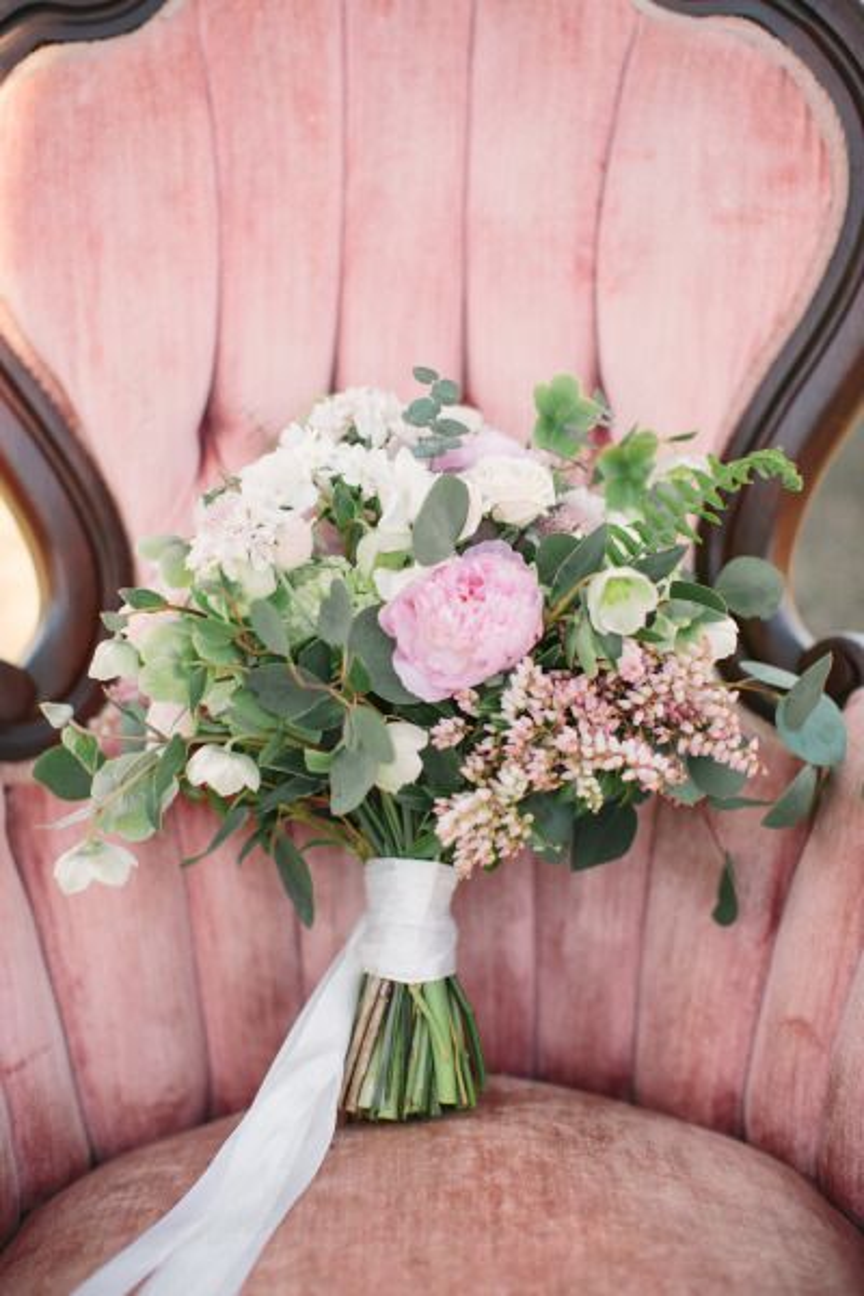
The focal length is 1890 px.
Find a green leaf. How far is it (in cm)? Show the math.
Position in the image: (376, 655)
Opposite edges: (359, 612), (398, 703)
Apparent size = sqrt((398 - 359)^2 + (703 - 612)^2) = 99 px
Actual size ≈ 5.2 cm
Distance from the camera = focal length * actual size / apparent size = 1890 * 5.2 / 99 = 99.3 cm
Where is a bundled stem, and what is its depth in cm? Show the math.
Position in the image: (411, 1053)
Opposite edges: (374, 1119), (452, 977)
Apparent size = sqrt((452 - 374)^2 + (1119 - 977)^2) = 162 px
Actual size ≈ 9.4 cm
Distance from the camera = focal length * actual size / apparent size = 1890 * 9.4 / 162 = 109.7 cm
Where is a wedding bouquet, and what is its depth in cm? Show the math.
Position in the image: (437, 679)
Opposite edges: (68, 821), (793, 484)
Apparent size = sqrt((793 - 68)^2 + (821 - 484)^2) = 799 px
Actual size ≈ 43.6 cm
Distance from the camera = focal length * actual size / apparent size = 1890 * 43.6 / 799 = 103.1 cm
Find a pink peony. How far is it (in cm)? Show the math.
Position in the image: (465, 621)
Opposite edges: (398, 675), (530, 569)
Apparent size = sqrt((530 - 398)^2 + (675 - 569)^2) = 169 px
Actual size ≈ 8.7 cm
Distance from the camera = focal length * actual size / apparent size = 1890 * 8.7 / 169 = 97.3 cm
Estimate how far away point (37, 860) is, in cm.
118.0
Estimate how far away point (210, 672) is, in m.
1.029
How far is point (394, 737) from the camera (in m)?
1.010
